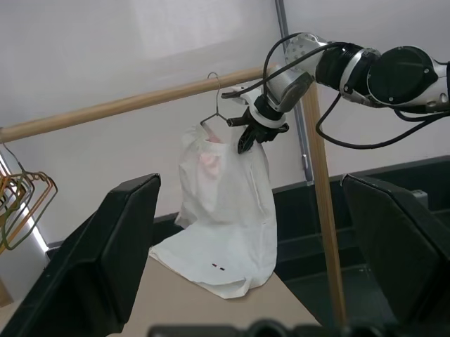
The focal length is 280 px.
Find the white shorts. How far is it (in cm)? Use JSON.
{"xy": [223, 211], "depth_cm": 60.6}
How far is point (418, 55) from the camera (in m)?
0.302
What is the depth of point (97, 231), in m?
0.066
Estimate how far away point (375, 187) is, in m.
0.084
